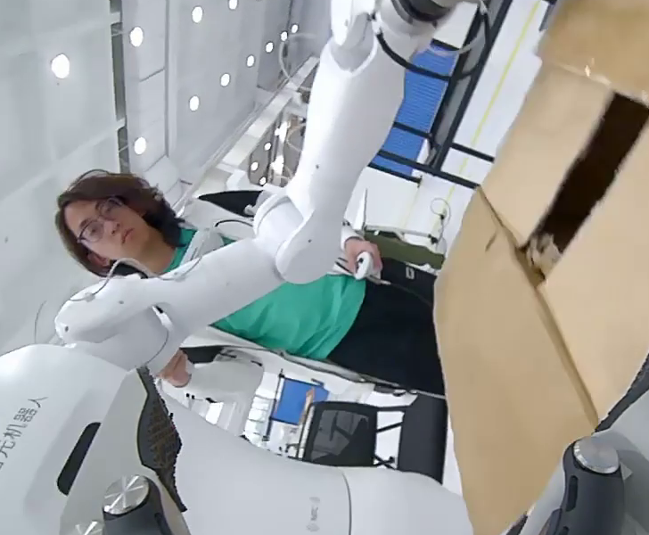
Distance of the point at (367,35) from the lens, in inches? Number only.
18
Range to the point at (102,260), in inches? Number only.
47
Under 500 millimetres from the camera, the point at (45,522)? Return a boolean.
True
